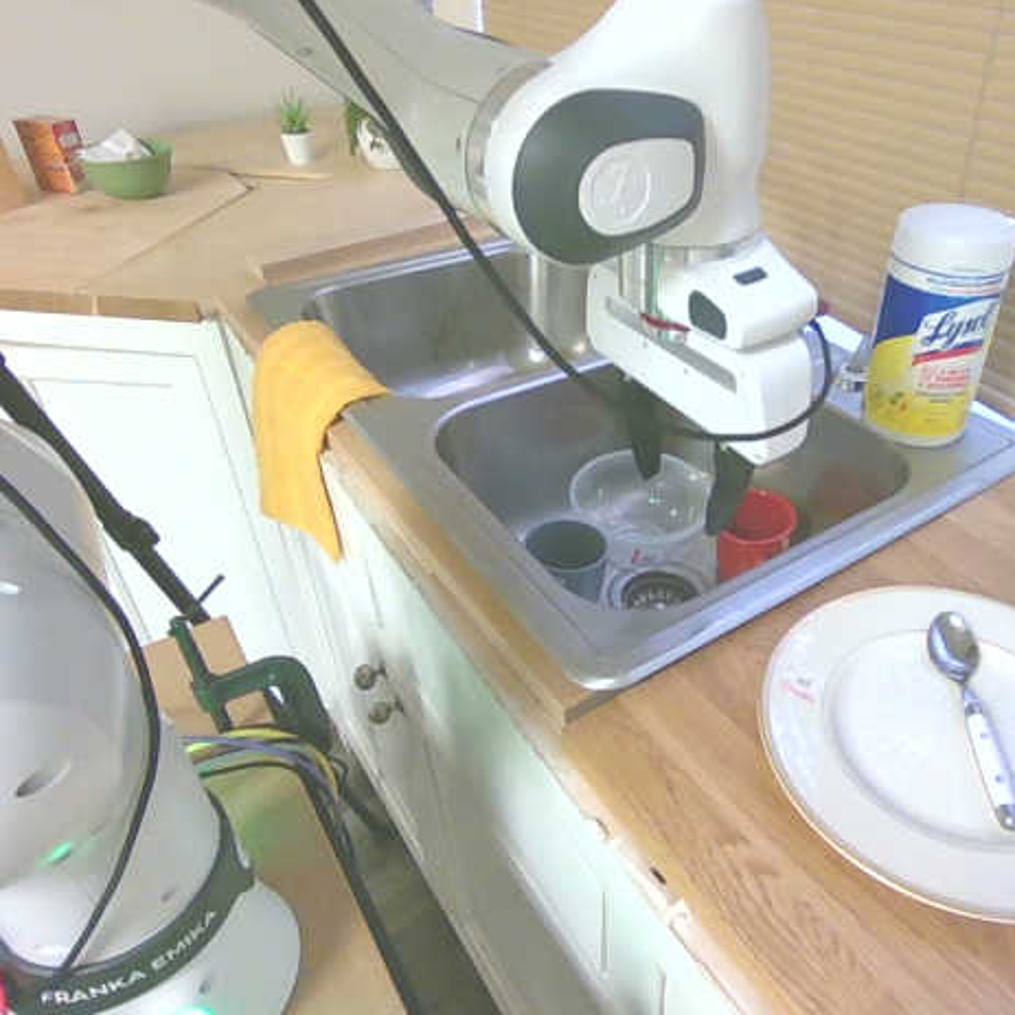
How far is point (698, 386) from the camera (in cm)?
55.4
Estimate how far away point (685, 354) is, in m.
0.557
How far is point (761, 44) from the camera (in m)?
0.447
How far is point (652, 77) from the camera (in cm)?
41.9
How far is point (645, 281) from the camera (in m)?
0.515
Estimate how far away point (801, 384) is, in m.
0.510
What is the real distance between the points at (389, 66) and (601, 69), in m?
0.118
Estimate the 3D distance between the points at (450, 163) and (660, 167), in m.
0.117
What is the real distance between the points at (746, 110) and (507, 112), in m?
0.130
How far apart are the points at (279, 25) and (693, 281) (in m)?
0.242
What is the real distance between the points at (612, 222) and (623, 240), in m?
0.011
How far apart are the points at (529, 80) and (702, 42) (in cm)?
8.9
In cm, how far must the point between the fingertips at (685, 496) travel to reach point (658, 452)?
4.4
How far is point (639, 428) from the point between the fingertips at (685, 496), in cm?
6.3
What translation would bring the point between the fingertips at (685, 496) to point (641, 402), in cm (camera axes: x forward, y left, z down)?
-2.0, 3.4, -7.0
